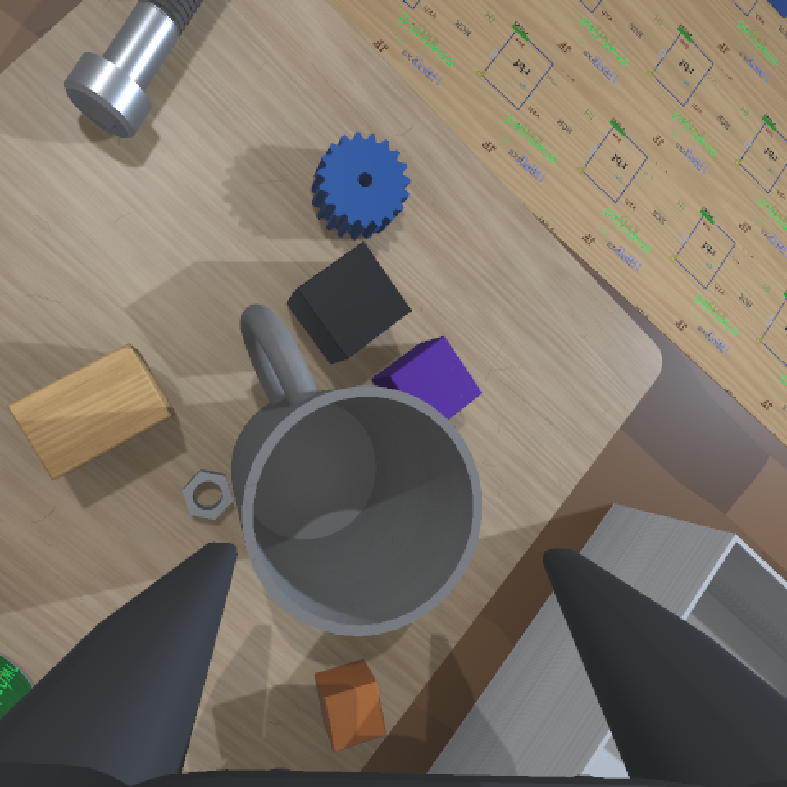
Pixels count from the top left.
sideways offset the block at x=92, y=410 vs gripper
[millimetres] 107 mm to the left
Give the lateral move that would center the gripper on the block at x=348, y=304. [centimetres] 1.0 cm to the left
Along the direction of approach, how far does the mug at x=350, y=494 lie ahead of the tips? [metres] 0.124 m
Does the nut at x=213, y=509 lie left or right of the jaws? left
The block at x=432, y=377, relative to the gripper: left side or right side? right
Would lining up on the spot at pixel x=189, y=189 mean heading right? nope
